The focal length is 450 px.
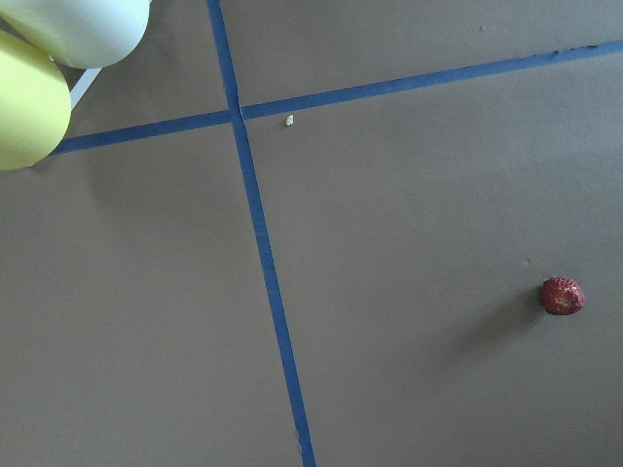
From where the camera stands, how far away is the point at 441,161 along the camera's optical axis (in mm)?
360

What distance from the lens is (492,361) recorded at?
36.7cm

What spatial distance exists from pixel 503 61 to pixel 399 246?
0.17m

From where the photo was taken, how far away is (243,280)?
34.8 cm

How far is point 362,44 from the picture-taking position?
352mm

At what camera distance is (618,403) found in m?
0.38

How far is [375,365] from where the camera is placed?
35.8cm

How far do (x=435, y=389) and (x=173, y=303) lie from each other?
21.7 cm

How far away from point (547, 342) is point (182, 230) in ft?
1.00

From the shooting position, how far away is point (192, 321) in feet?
1.13

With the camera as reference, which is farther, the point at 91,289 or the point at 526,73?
the point at 526,73

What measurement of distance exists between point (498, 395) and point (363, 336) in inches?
4.83

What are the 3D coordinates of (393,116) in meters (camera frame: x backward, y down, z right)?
(-0.355, -0.094, 0.064)

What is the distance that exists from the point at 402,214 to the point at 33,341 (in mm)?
295

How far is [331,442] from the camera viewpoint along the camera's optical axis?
0.36 meters

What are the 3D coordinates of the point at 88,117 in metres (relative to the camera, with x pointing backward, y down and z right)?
(-0.334, -0.088, -0.165)

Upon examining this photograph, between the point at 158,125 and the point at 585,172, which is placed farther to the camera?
the point at 585,172

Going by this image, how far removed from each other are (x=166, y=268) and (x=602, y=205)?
353 mm

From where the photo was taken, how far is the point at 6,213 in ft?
1.08

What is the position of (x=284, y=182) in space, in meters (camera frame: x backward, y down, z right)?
(-0.349, -0.041, -0.021)

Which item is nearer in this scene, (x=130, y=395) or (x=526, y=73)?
(x=130, y=395)
